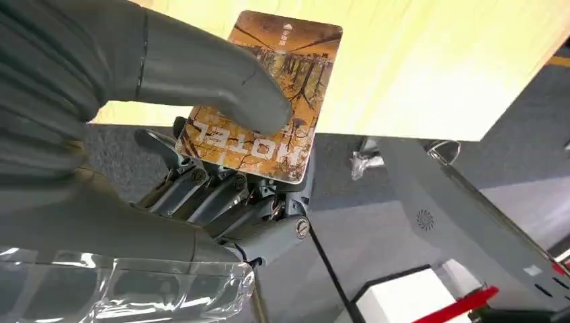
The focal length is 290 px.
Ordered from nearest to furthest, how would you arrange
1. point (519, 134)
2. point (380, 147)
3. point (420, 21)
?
point (420, 21), point (380, 147), point (519, 134)

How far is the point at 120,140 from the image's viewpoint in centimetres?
106.5

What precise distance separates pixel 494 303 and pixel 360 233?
1.358 m

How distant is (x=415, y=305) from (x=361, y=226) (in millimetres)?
1378

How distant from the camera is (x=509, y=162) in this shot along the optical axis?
2399 mm

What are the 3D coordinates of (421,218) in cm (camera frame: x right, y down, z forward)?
(60.0, 23.7, 127.2)

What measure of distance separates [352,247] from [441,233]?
1355mm

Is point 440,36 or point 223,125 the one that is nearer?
point 223,125

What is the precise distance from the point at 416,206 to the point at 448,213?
161 millimetres

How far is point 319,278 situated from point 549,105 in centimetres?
219.3

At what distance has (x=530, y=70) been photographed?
0.395 metres

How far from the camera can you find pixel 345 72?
0.292 m

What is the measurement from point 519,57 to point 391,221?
2187mm

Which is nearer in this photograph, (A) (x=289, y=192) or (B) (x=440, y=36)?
(A) (x=289, y=192)

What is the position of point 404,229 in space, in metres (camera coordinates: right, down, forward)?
(1.061, 0.580, 2.570)

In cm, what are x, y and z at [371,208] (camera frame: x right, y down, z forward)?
(63.8, 33.1, 215.6)

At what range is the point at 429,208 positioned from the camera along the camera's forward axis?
1.235 m

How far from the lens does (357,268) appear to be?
2.770 metres

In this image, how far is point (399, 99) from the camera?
1.131 ft

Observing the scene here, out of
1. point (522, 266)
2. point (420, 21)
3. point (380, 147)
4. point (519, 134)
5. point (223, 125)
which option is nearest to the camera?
point (223, 125)

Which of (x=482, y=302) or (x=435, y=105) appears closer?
(x=435, y=105)

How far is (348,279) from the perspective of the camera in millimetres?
2865

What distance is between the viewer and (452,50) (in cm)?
32.2
